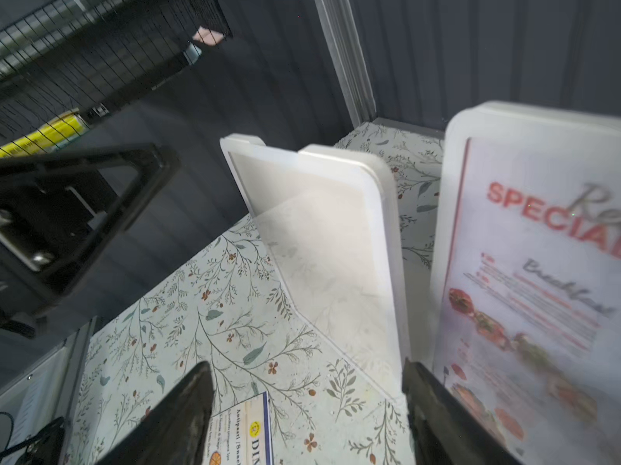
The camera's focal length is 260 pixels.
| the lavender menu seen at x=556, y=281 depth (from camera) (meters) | 0.096 |
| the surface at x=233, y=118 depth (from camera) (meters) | 0.497 |
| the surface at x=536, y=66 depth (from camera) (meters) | 0.311 |
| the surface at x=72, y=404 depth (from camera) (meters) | 0.405 |
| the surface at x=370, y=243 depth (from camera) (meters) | 0.134 |
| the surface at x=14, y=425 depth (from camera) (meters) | 0.432 |
